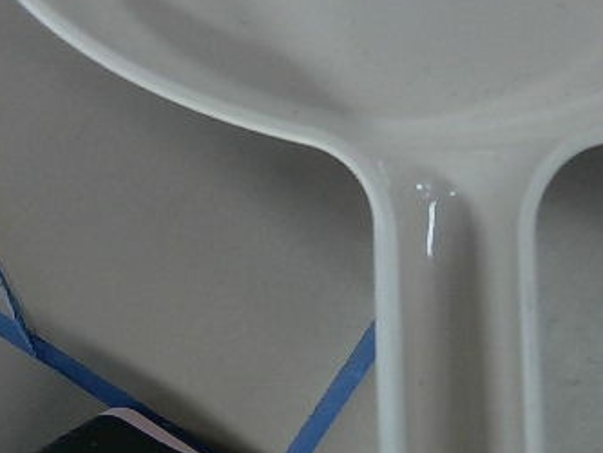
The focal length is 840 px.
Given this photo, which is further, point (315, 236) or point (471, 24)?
point (315, 236)

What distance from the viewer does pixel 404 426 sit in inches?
5.73

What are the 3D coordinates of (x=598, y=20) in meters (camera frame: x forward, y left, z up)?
(0.213, -0.076, 0.053)

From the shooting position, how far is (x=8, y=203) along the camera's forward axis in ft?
1.24

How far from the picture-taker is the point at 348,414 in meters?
0.36

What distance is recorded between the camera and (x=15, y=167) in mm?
377

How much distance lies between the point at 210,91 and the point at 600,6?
0.10 m

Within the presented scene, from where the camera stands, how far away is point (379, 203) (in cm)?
15.4

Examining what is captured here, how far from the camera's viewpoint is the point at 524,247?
0.490 feet

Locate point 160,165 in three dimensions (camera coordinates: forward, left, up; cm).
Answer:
(36.6, 5.9, 2.5)

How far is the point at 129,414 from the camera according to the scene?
0.37 m

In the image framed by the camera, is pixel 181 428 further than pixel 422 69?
Yes

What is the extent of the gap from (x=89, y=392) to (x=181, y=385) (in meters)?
0.04

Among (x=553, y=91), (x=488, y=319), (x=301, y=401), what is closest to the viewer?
(x=488, y=319)

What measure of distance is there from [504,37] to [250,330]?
7.66 inches

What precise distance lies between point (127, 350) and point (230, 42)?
202 mm

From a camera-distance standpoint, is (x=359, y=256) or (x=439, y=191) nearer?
(x=439, y=191)

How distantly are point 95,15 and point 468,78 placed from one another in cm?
9.0

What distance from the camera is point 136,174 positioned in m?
0.37

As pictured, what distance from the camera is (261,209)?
0.36 m

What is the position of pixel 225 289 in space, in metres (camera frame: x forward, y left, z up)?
(0.367, 0.033, -0.027)

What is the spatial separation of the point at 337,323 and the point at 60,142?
14.0cm

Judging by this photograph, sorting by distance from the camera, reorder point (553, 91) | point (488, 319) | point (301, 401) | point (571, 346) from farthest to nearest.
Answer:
point (301, 401) > point (571, 346) > point (553, 91) > point (488, 319)
